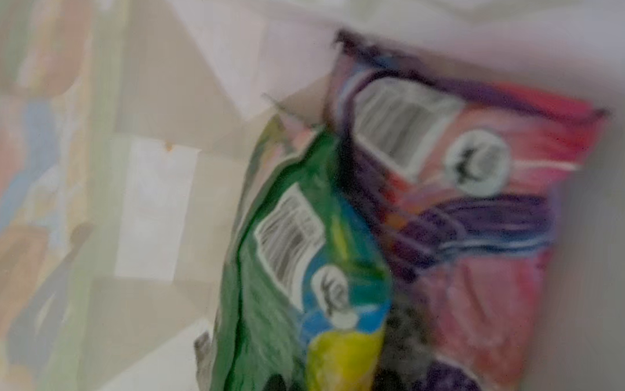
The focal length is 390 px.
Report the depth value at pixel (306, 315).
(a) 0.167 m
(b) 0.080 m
b
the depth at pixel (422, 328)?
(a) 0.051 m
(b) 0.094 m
b
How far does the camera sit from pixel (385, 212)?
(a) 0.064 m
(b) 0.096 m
b
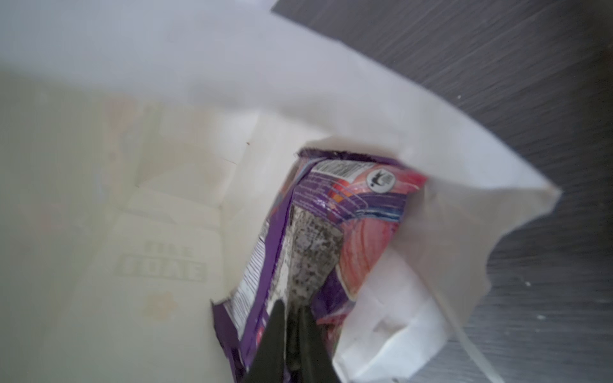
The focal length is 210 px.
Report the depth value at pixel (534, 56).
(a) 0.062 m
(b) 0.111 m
b
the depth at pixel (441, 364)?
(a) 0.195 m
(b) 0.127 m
b
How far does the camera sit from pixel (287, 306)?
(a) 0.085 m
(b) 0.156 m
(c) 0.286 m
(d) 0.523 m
a
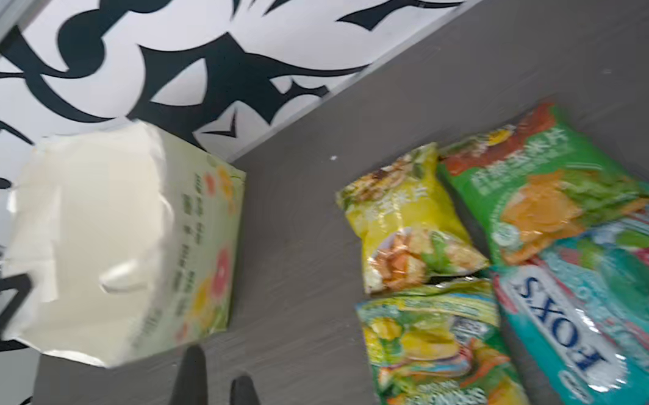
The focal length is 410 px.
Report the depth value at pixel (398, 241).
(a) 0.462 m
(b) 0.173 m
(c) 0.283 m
a
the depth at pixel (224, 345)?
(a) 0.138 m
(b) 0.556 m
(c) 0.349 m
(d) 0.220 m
b
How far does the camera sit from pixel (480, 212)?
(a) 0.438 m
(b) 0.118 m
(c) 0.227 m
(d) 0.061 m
a
